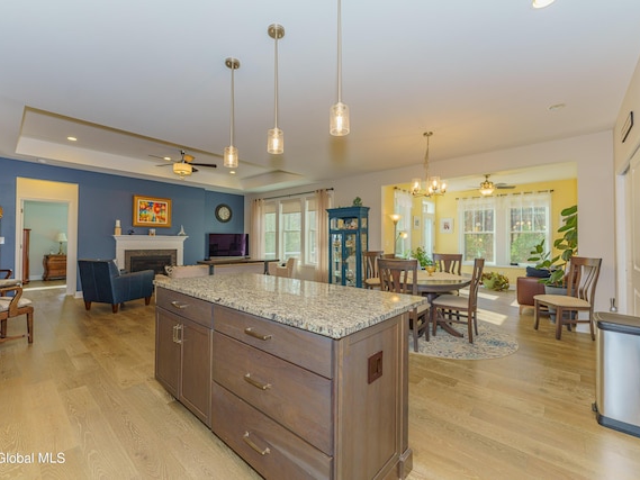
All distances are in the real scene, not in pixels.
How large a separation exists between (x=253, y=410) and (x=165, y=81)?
2.84 m

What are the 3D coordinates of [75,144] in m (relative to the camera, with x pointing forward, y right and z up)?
(5.12, -4.26, 1.67)

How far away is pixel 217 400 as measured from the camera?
1.76 metres

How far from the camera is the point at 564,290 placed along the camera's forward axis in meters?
4.63

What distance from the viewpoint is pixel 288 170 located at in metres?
6.24

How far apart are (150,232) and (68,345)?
3964 millimetres

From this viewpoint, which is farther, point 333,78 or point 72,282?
point 72,282

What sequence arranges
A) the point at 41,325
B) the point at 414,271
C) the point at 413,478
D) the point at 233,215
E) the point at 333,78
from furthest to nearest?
the point at 233,215, the point at 41,325, the point at 414,271, the point at 333,78, the point at 413,478

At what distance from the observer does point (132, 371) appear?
8.97 ft

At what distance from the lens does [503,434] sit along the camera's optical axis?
1.95m

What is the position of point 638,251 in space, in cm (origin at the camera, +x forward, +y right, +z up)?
(269, 273, -10)

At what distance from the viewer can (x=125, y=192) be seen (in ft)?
21.6

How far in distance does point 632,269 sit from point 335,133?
3.29 m

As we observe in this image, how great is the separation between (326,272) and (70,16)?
19.0ft

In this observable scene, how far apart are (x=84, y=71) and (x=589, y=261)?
590 cm

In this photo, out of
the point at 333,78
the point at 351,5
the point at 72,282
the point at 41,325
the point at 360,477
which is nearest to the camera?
the point at 360,477

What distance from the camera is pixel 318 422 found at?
48.7 inches

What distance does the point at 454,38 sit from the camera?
220 centimetres

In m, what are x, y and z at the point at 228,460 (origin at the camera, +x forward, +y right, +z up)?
(1.68, -0.52, -1.24)

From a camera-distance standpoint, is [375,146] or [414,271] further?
[375,146]

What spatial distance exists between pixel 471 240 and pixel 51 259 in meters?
11.5

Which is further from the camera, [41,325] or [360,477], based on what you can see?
[41,325]

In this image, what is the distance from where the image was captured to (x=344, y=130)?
1817 mm
